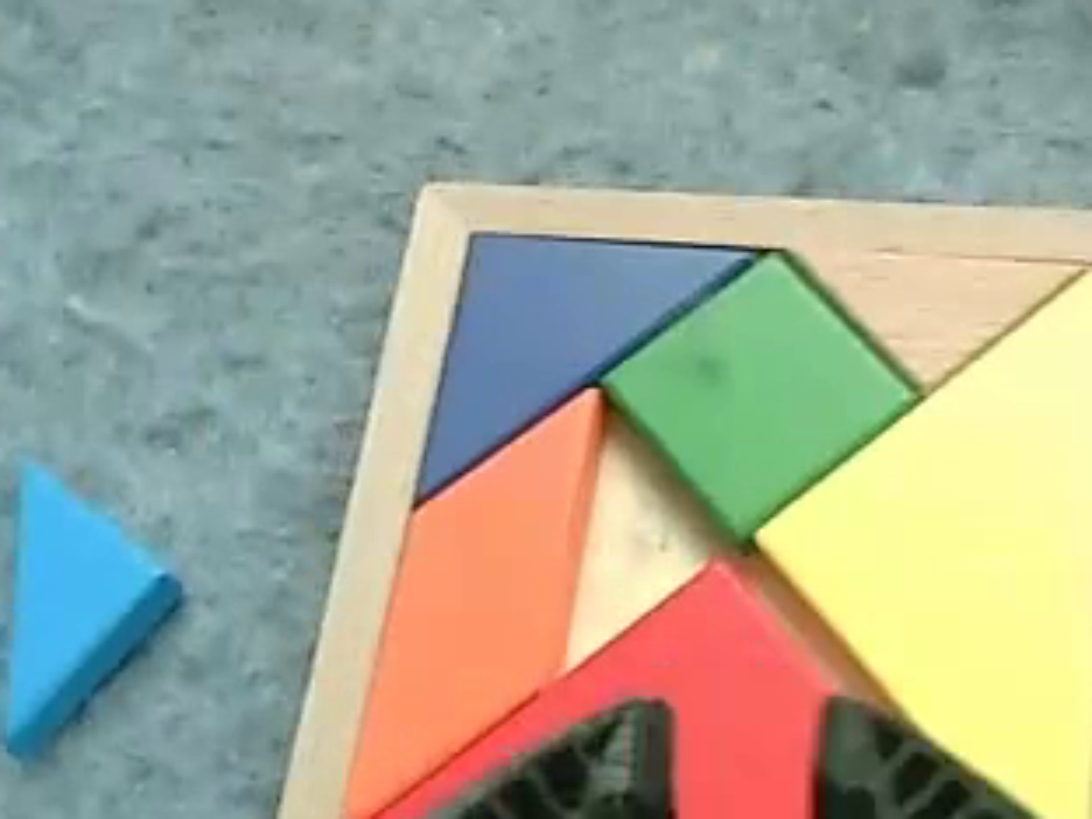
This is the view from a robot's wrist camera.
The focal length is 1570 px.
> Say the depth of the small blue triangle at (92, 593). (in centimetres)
Depth: 23.6 cm.
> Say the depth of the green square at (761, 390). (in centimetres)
Depth: 23.5 cm.
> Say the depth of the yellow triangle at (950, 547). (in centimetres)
Depth: 22.2 cm.
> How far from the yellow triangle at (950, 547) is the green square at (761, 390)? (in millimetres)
I get 37 mm.
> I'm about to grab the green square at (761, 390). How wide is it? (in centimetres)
Around 3.4 cm, I'd say.
